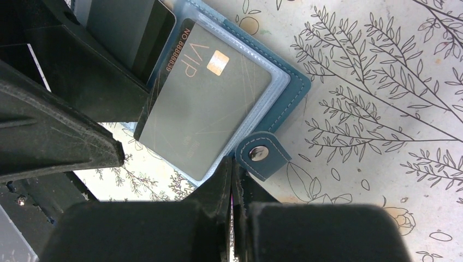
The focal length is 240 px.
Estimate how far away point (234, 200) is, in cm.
8.1
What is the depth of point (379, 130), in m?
0.120
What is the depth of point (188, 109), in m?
0.144
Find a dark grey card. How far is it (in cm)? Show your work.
Position in the image: (216, 84)
Edges: (165, 81), (236, 129)
Apparent size = sqrt((236 - 165)**2 + (129 - 81)**2) = 86 px
Physical size ~ 5.2 cm
Distance from the camera = focal length * physical size / apparent size = 240 * 5.2 / 86 = 14.5 cm
